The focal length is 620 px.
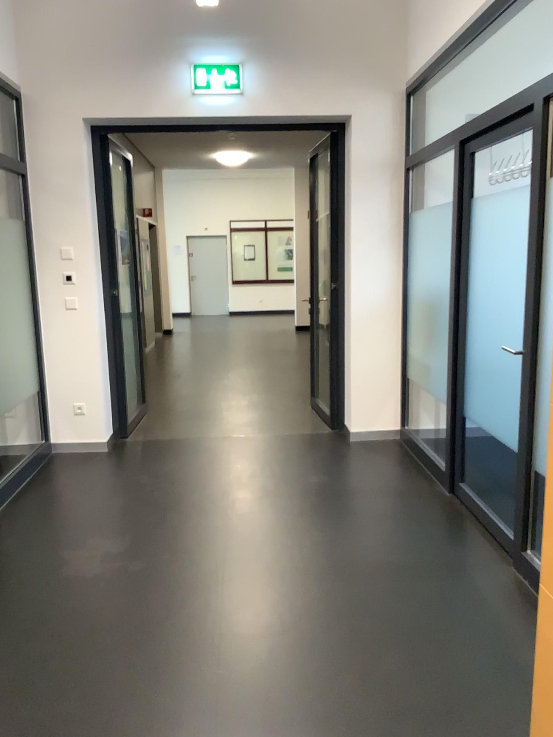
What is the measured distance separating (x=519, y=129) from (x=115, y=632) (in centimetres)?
278

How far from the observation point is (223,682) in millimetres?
2175

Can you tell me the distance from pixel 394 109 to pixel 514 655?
147 inches

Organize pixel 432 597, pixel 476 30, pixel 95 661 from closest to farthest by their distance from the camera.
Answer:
pixel 95 661 < pixel 432 597 < pixel 476 30

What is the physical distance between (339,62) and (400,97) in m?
0.53

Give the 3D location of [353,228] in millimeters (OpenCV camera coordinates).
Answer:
(579, -1044, 4647)

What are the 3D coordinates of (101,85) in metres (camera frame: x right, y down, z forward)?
(-1.22, -1.97, 4.34)

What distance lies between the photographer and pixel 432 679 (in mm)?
2168

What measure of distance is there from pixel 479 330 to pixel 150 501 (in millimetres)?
2186

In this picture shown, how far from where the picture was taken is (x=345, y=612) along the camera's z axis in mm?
2580

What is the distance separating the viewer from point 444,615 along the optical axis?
8.31 feet

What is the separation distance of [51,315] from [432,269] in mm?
2843

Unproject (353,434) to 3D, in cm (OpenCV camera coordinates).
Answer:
(61, 53, 494)

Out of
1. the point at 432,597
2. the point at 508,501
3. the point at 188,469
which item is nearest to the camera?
the point at 432,597

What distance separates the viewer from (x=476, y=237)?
349 centimetres

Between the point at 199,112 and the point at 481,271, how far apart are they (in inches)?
91.6

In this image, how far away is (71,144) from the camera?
4.41 metres

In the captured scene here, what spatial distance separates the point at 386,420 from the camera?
4935 millimetres

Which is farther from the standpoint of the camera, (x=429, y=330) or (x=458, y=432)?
(x=429, y=330)

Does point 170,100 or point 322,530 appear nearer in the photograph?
point 322,530

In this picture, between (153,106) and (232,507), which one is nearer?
(232,507)

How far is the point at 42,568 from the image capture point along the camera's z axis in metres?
3.00

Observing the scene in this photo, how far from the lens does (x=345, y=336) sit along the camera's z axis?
4679mm
